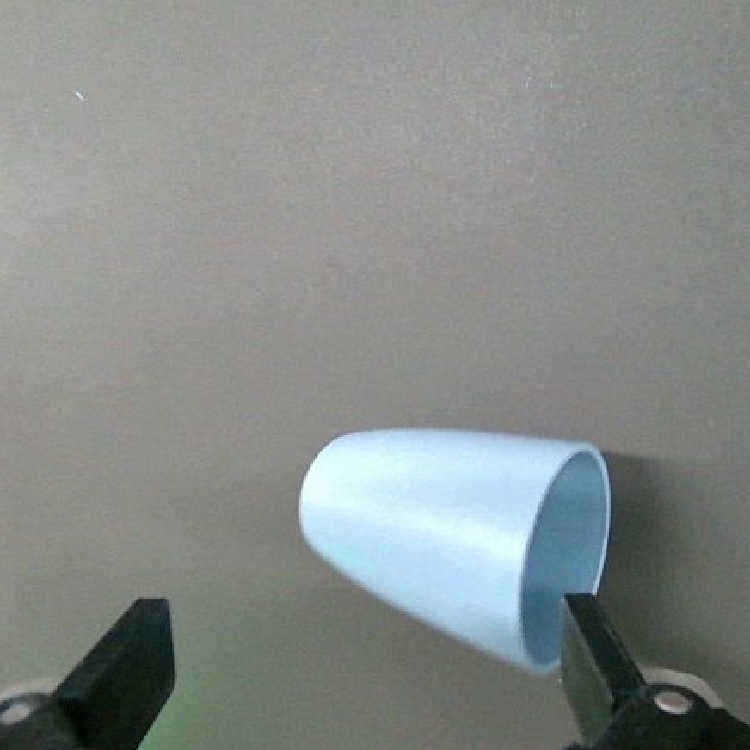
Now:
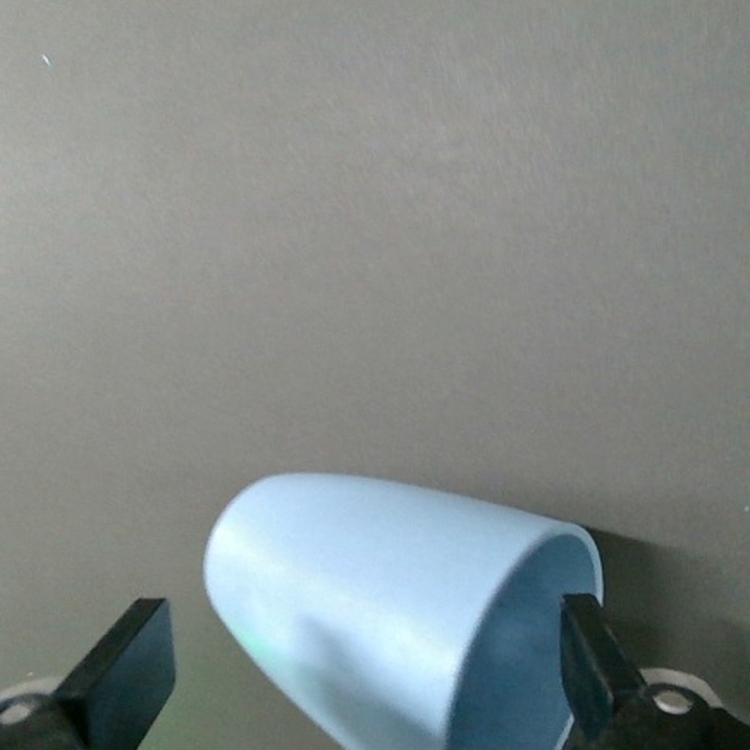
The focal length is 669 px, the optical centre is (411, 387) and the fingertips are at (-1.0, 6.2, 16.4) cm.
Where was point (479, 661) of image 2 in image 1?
[534, 561]
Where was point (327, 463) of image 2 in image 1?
[382, 423]
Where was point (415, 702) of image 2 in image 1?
[492, 599]
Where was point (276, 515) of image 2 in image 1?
[355, 468]
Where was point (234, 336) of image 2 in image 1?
[284, 328]
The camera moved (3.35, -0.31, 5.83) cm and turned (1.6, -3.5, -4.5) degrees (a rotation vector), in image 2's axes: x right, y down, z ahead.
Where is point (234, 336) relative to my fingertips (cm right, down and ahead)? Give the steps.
In image 1: (284, 328)
Lens distortion: small
Corrected for the turn = (284, 328) rotated by (-1.6, 3.5, 4.5) degrees = (330, 339)
Disparity in x = 330 - 234 = 96 px
Pixels from centre = 330 - 411 = -81 px
Depth = (focal length × move right - pixels from centre × move ahead) / disparity = (669 × 3.35 - (-81) × 5.83) / 96 = (2241.15 - (-472.23)) / 96 = 2713.38 / 96 = 28.3 cm
Right of the camera = (x - centre x) × depth / focal length = (234 - 411) × 28.3 / 669 = -7.5 cm
Down from the camera = (y - centre y) × depth / focal length = (336 - 387) × 28.3 / 669 = -2.2 cm
Offset = (right, down, depth) - fingertips = (-7.5, -2.2, 28.3) - (-1.0, 6.2, 16.4) = (-6.5, -8.4, 11.9) cm
Between the fingers? no
